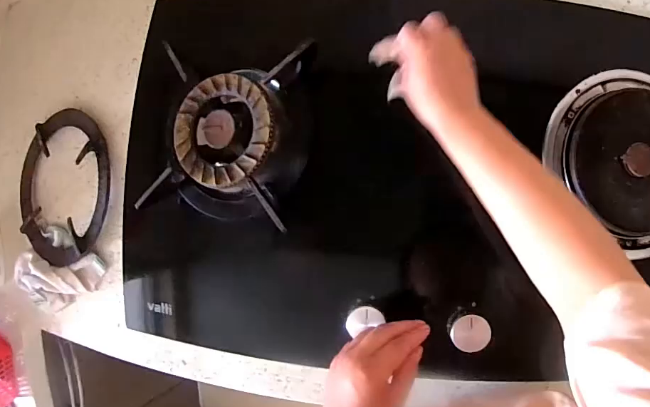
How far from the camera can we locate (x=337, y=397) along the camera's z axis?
35.4 centimetres

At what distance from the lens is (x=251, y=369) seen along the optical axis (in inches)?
20.44

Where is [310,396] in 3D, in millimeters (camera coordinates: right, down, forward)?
(-28, 231, 496)

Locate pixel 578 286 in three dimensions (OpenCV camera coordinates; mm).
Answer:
(176, 60, 268)

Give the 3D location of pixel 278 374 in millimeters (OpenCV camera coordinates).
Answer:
(-66, 208, 513)

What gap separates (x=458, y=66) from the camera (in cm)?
38.2

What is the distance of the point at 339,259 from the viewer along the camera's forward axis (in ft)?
3.946

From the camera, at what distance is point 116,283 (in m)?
0.562

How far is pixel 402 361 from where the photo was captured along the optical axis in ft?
1.168

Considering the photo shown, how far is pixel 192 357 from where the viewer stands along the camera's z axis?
539 millimetres

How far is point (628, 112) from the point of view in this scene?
0.372 metres

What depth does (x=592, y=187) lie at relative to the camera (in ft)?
1.282
